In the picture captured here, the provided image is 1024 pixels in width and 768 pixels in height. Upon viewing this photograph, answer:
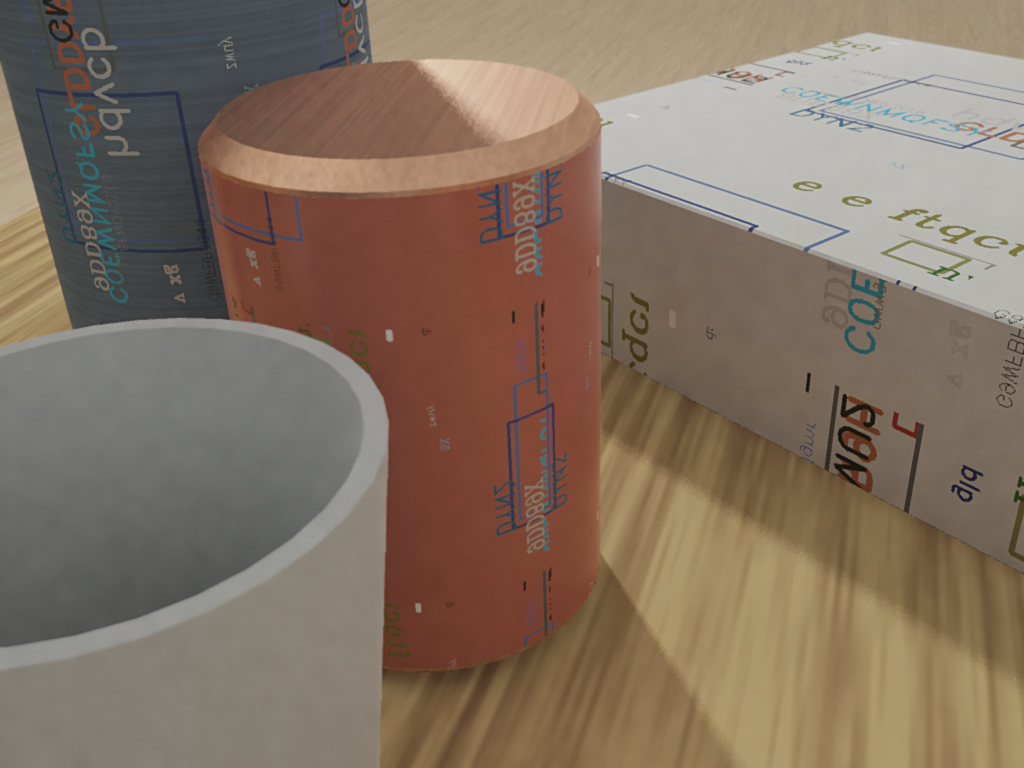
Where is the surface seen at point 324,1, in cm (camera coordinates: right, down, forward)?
(-4.2, -8.6, 24.3)

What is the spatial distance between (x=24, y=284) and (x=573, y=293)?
0.29 meters

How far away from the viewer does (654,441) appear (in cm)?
29.8

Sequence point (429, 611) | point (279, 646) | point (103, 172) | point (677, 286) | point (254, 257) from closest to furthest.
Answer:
point (279, 646), point (254, 257), point (429, 611), point (103, 172), point (677, 286)

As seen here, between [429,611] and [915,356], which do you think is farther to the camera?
[915,356]

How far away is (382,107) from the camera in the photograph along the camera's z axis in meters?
0.20

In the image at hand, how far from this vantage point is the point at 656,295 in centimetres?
31.2

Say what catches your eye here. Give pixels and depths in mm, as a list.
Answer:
- can (446, 317): 181 mm

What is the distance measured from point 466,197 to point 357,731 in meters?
0.08

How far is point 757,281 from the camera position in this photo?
27.9 cm

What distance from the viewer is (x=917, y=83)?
38.7cm

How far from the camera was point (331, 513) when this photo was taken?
0.12 meters

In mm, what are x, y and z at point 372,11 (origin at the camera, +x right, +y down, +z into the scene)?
(-518, -1384, 4022)

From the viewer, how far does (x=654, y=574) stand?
9.82 inches

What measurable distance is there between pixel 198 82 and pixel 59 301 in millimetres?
193

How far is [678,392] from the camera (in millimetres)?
319

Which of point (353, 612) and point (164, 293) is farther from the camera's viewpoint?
point (164, 293)

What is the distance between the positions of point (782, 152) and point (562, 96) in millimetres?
148
